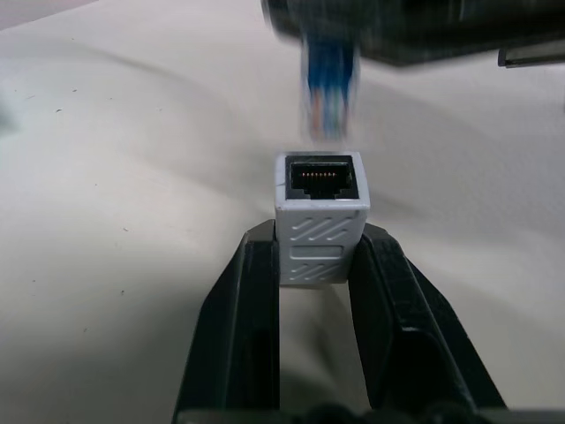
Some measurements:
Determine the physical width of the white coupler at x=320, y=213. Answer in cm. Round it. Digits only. 2
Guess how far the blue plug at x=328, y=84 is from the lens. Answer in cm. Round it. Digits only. 7
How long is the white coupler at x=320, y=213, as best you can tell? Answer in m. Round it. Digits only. 0.04
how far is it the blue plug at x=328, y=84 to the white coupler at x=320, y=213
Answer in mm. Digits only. 28
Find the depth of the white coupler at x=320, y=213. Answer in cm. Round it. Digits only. 8
